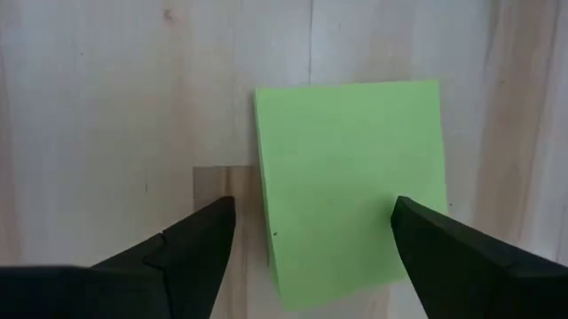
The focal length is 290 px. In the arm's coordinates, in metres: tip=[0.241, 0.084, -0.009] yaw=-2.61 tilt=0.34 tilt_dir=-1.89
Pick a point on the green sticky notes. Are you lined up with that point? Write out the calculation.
Green sticky notes: at (351, 187)
Spot straight below the gripper: (315, 208)
Error right in the picture ≈ 0.012 m
Error up in the picture ≈ 0.008 m
Picture right, in the arm's axes = (cos(yaw), sin(yaw)) = (cos(-2.61), sin(-2.61)) = (-0.862, -0.507)
Picture up, in the arm's axes = (-sin(yaw), cos(yaw)) = (0.507, -0.862)
Move = error right * picture right + error up * picture up = 0.012 * (-0.862, -0.507) + 0.008 * (0.507, -0.862) = (-0.006, -0.013) m
New position = tip + move = (0.241, 0.084) + (-0.006, -0.013) = (0.235, 0.071) m
Distance to move = sqrt((-0.006)^2 + (-0.013)^2) = 0.014 m
Lined up (within 0.02 m)? 0.014 < 0.02, so yes
